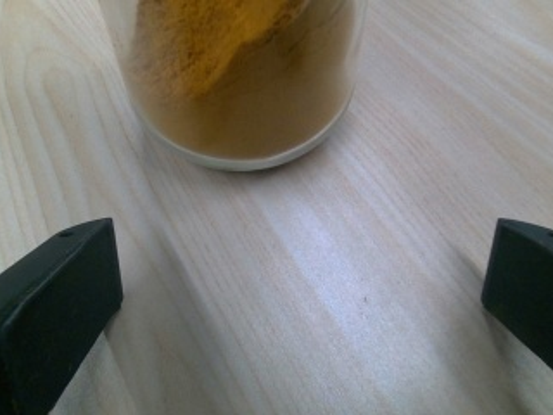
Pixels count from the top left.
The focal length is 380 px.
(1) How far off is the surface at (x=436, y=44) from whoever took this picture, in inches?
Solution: That's 7.7 inches.
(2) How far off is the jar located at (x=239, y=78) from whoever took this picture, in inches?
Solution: That's 4.4 inches.
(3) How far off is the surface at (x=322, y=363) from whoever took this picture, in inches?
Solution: That's 4.7 inches.
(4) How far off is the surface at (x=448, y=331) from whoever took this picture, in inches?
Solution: That's 5.0 inches.
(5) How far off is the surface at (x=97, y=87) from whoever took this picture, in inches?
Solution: That's 6.8 inches.
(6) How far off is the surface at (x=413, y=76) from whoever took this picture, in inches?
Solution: That's 7.2 inches.
